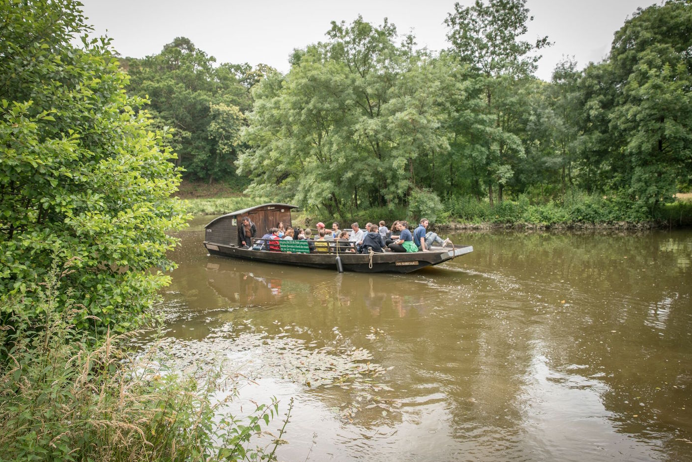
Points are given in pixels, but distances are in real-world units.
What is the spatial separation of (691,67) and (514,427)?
2566 cm

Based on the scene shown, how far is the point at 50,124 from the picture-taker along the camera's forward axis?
527 centimetres

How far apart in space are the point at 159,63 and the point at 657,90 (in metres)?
57.8

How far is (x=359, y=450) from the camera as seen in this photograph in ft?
15.2

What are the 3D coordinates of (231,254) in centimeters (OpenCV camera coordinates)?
(-489, 102, 1795)

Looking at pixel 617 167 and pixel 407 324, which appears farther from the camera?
pixel 617 167

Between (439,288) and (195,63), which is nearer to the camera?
(439,288)

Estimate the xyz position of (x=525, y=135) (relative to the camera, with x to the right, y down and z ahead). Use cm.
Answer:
(1189, -635, 2814)

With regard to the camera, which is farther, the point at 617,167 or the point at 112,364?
the point at 617,167

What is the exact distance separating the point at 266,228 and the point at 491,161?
16460 mm

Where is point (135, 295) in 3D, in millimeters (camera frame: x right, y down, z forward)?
(-3034, 923, 6043)

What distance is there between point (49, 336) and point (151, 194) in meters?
3.07

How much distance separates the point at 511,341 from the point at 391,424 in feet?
11.8

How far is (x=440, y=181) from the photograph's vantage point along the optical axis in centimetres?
2913

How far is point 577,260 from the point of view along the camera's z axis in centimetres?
1504

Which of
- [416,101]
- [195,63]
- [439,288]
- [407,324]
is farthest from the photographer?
[195,63]

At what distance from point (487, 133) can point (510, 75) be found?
448 centimetres

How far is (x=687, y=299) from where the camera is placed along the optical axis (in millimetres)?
9821

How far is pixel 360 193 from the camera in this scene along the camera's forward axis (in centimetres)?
2904

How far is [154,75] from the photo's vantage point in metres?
51.4

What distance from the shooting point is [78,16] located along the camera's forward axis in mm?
5539

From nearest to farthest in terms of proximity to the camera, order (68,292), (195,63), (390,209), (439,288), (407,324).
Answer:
(68,292)
(407,324)
(439,288)
(390,209)
(195,63)

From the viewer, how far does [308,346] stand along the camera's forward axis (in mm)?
7716
